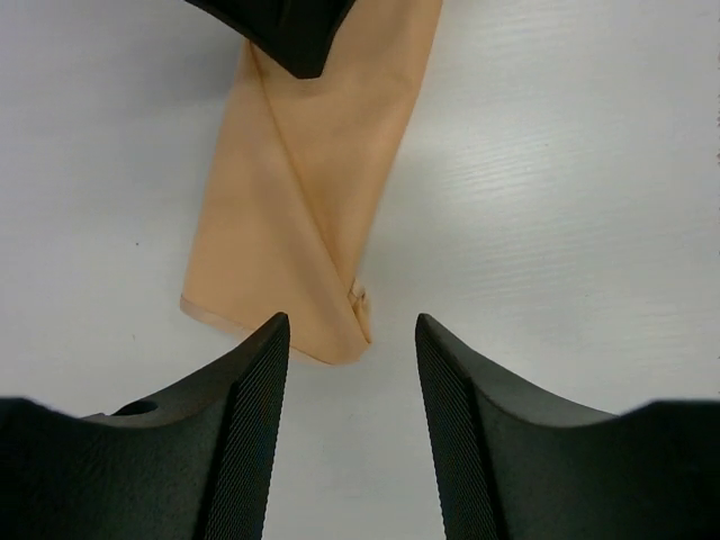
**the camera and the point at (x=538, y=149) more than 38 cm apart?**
No.

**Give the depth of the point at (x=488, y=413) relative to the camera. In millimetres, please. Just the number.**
73

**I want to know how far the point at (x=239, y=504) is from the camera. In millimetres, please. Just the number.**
86

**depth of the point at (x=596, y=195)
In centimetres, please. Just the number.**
23.8

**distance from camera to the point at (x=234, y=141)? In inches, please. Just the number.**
9.5

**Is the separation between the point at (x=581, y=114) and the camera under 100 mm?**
No.

